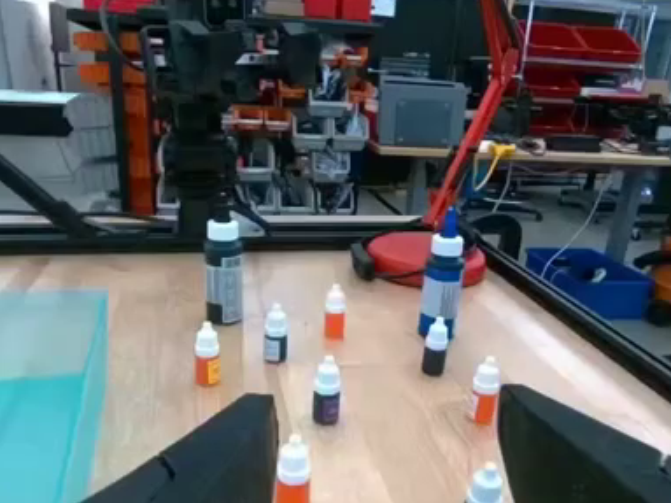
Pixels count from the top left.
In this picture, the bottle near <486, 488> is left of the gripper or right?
Right
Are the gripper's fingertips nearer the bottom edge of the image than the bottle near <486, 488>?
No
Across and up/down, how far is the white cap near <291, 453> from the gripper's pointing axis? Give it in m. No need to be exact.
Left 0.03 m, down 0.12 m
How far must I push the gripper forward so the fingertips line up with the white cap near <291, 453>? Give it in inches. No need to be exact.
6 in
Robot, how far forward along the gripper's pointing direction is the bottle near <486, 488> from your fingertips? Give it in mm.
143 mm
